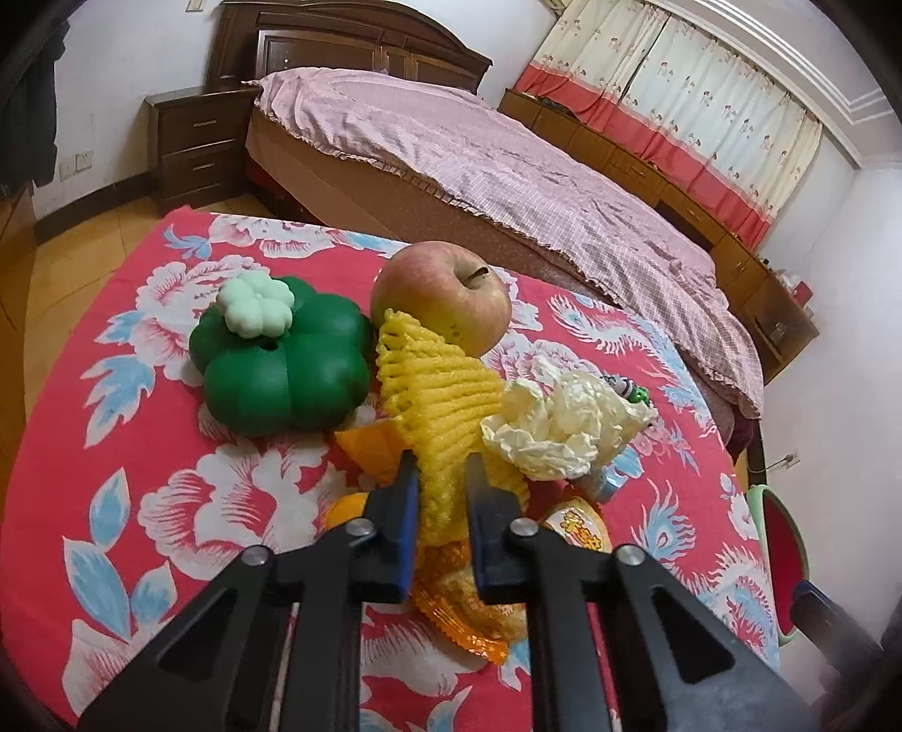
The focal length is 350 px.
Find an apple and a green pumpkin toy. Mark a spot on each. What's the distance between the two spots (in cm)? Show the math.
Apple: at (440, 283), depth ≈ 15.6 cm
Green pumpkin toy: at (280, 352), depth ≈ 14.0 cm
Difference across the image ≈ 7.7 cm
Depth difference = 15.6 - 14.0 = 1.6 cm
Straight-line distance = √(difference across the image² + depth difference²) = √(7.7² + 1.6²) = 7.9 cm
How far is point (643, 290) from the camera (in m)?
0.63
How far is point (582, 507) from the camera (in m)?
0.15
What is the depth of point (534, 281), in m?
0.32
